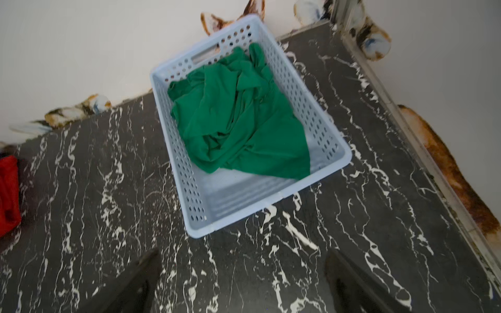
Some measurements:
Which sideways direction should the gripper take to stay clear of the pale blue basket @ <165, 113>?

Right.

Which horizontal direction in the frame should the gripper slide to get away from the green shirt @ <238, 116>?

Right.

